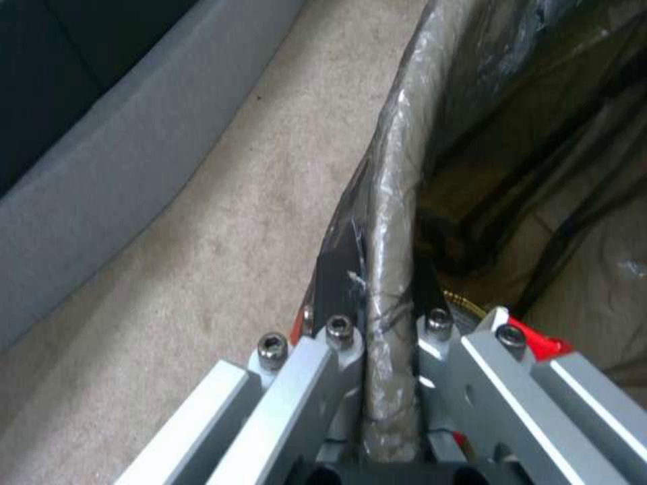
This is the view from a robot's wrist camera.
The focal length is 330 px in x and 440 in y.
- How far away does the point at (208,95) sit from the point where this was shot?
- I'd estimate 66.1cm.
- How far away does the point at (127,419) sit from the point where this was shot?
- I'd estimate 51.2cm.
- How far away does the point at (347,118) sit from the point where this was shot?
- I'd estimate 70.2cm.
